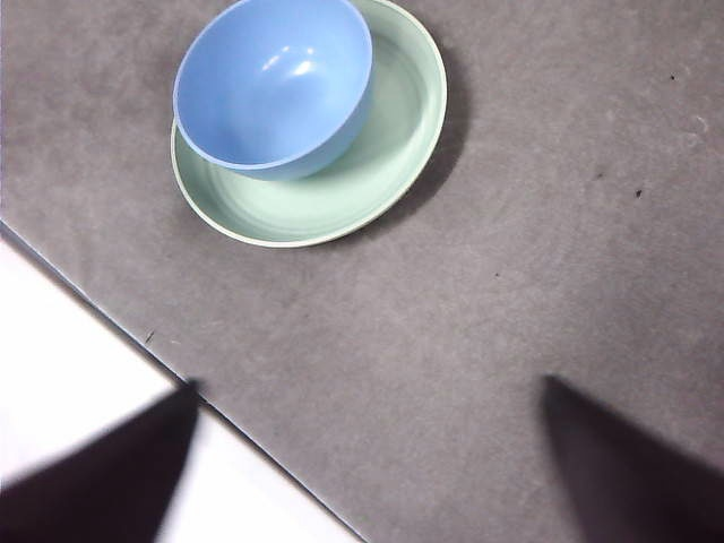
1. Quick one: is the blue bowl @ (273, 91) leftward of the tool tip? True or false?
true
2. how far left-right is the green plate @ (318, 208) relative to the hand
left by 3.7cm
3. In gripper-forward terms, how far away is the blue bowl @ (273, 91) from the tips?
roughly 30.1cm
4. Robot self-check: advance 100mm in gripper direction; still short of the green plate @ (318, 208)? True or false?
true
